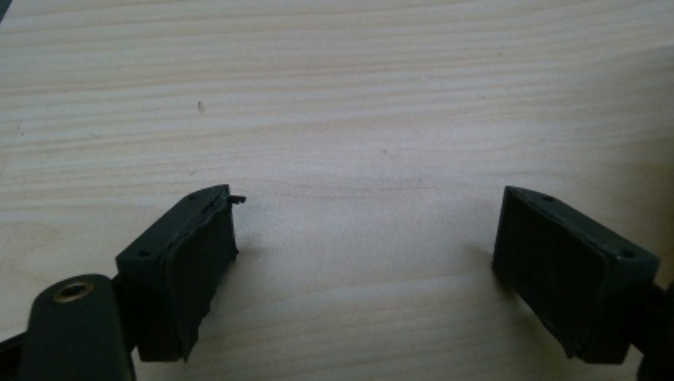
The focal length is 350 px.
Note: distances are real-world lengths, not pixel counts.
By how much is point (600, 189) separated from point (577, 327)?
2.77 inches

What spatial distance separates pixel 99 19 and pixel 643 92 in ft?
0.76

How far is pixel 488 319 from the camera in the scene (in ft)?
0.31

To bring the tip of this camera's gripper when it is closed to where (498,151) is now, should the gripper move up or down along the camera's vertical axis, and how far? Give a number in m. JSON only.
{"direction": "up", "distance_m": 0.020}

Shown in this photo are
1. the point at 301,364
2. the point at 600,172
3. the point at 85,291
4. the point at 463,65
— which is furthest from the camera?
the point at 463,65

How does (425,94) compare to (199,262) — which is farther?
(425,94)

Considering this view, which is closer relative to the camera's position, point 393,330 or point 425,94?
point 393,330

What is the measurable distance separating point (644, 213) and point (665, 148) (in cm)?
3.2

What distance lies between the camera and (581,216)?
0.238 feet

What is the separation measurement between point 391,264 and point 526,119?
0.08m

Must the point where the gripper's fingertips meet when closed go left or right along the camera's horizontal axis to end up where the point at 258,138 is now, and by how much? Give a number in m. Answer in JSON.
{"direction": "left", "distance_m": 0.038}

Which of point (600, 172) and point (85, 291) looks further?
point (600, 172)

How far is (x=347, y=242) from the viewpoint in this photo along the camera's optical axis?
0.11 metres

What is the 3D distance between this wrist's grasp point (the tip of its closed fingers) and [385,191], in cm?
0.9

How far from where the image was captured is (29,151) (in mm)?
120

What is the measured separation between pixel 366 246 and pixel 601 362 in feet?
0.20

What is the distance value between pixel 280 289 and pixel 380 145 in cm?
6.0

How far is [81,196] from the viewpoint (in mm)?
112

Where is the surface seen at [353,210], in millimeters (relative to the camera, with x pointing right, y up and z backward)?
(6, -7, -111)

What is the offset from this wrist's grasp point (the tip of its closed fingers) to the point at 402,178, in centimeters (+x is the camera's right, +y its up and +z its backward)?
(1.2, 1.0, -0.4)

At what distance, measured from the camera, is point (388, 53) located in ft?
0.47

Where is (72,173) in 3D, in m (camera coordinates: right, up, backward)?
(-0.090, 0.005, -0.116)

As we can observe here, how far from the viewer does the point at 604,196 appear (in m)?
0.11

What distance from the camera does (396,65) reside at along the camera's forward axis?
5.57 inches

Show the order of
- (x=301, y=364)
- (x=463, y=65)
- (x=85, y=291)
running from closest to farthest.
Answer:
(x=85, y=291)
(x=301, y=364)
(x=463, y=65)

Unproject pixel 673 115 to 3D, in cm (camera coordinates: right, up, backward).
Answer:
(12.9, 2.8, -13.0)

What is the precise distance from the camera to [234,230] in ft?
0.34
